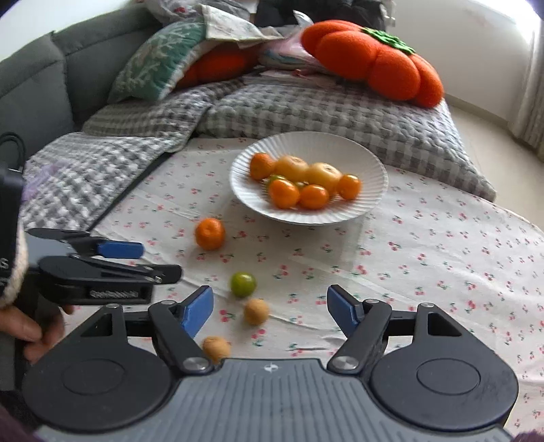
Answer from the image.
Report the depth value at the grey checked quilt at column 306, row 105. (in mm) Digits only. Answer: 432
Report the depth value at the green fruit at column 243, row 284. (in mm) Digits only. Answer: 250
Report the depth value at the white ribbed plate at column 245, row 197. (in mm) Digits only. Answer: 305
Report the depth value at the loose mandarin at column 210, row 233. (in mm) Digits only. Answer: 290
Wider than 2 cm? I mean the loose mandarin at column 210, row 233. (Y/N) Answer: Y.
